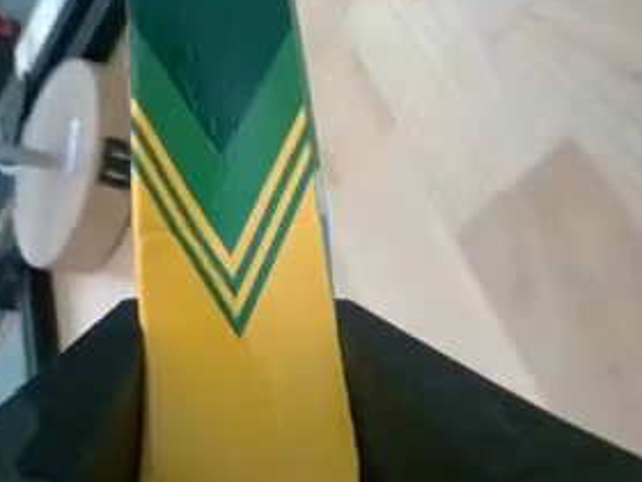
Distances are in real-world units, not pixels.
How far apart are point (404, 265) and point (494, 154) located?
0.159ft

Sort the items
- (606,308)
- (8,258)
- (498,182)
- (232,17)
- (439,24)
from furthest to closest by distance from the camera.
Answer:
1. (8,258)
2. (439,24)
3. (498,182)
4. (606,308)
5. (232,17)

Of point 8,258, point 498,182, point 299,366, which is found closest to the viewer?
point 299,366

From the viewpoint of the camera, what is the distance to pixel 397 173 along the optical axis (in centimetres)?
27.8

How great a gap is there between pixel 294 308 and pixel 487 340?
157 millimetres

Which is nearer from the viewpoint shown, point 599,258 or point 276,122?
point 276,122

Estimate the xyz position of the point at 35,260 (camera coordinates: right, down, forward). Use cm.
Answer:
(-18.5, 1.3, 46.0)

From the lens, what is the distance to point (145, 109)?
0.10m

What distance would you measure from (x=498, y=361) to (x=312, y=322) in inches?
6.09

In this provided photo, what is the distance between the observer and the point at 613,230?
217 millimetres

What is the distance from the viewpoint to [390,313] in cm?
27.2

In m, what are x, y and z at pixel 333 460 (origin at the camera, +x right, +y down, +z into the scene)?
(0.001, 0.025, 0.086)

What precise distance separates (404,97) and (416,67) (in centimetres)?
1.1

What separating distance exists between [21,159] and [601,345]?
1.183 feet

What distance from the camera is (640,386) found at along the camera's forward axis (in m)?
0.21

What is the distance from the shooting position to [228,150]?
0.340 feet

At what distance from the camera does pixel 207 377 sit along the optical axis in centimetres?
8.8

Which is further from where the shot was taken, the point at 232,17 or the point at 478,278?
the point at 478,278

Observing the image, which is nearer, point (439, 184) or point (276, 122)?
point (276, 122)

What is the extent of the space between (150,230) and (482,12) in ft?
0.64

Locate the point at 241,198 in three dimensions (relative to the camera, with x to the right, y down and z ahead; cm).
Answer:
(-1.1, -0.6, 10.1)

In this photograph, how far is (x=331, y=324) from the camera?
0.10 m

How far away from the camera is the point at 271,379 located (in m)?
0.09
